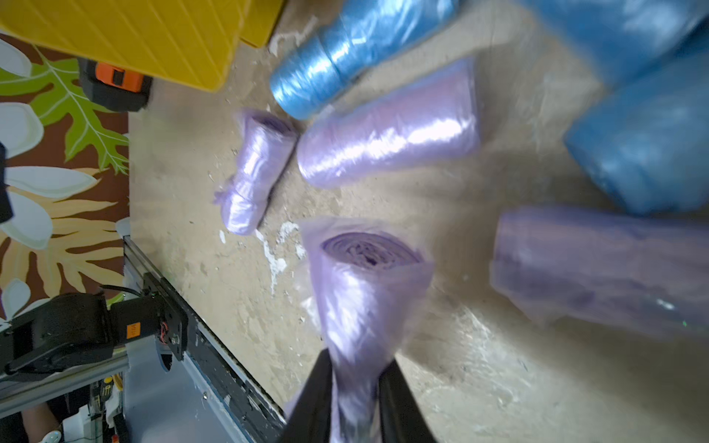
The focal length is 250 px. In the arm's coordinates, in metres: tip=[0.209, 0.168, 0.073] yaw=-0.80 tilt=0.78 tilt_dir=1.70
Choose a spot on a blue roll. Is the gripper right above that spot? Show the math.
Blue roll: at (639, 142)
Going straight down, the gripper lands at: (422, 311)
Gap right in the image ≈ 0.077 m
Gap up in the image ≈ 0.072 m
Image right, in the arm's axes = (cos(yaw), sin(yaw)) = (cos(-0.80), sin(-0.80)) = (0.697, -0.717)
Image up, in the arm's axes = (-sin(yaw), cos(yaw)) = (0.717, 0.697)
Move = gap right × image right + gap up × image up = 0.077 × (0.697, -0.717) + 0.072 × (0.717, 0.697) = (0.105, -0.005) m
New position = tip + move = (0.209, 0.168) + (0.105, -0.005) = (0.314, 0.163) m
Length of the move = √(0.105² + (-0.005)²) = 0.105 m
Lined up (within 0.02 m)? 0.105 ≥ 0.02, so no
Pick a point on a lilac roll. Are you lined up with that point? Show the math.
Lilac roll: at (417, 126)
Going straight down, the gripper lands at: (422, 311)
Gap right in the image ≈ 0.010 m, ignoring height (the point only appears left of the landing spot because of the viewpoint)
Gap up in the image ≈ 0.091 m
Image right, in the arm's axes = (cos(yaw), sin(yaw)) = (cos(-0.80), sin(-0.80)) = (0.697, -0.717)
Image up, in the arm's axes = (-sin(yaw), cos(yaw)) = (0.717, 0.697)
Move = gap right × image right + gap up × image up = 0.010 × (0.697, -0.717) + 0.091 × (0.717, 0.697) = (0.072, 0.056) m
New position = tip + move = (0.209, 0.168) + (0.072, 0.056) = (0.281, 0.224) m
Length of the move = √(0.072² + 0.056²) = 0.091 m
Lined up (within 0.02 m)? 0.091 ≥ 0.02, so no
